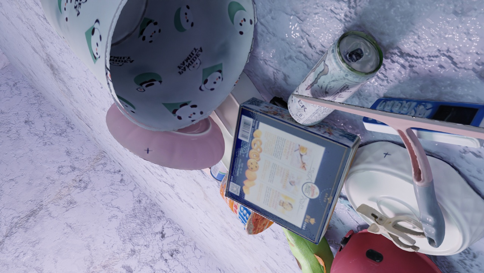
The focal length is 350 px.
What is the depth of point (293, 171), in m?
0.527
